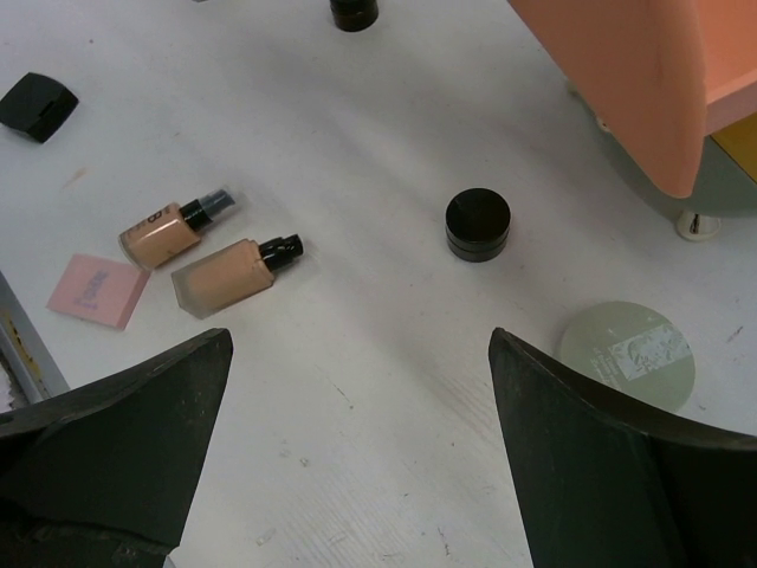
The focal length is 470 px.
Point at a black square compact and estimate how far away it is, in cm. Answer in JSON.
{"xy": [39, 104], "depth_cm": 46.1}
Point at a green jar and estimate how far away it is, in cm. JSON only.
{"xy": [627, 354], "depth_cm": 27.7}
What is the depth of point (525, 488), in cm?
11.6
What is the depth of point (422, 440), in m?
0.306
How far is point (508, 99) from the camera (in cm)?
39.4
